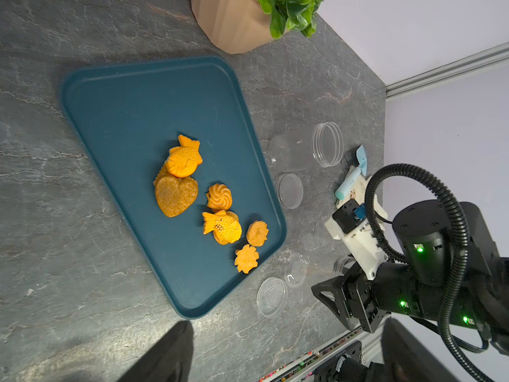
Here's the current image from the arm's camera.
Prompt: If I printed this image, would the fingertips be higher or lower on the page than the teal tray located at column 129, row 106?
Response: lower

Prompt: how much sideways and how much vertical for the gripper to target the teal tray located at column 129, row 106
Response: 0.176 metres to the left; 0.061 metres up

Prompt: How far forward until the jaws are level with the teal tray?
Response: 0.223 metres

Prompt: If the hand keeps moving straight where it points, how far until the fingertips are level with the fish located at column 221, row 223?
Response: 0.214 metres

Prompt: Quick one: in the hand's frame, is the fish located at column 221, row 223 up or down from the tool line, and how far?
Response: 0.082 metres down

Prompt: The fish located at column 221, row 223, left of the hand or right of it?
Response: left

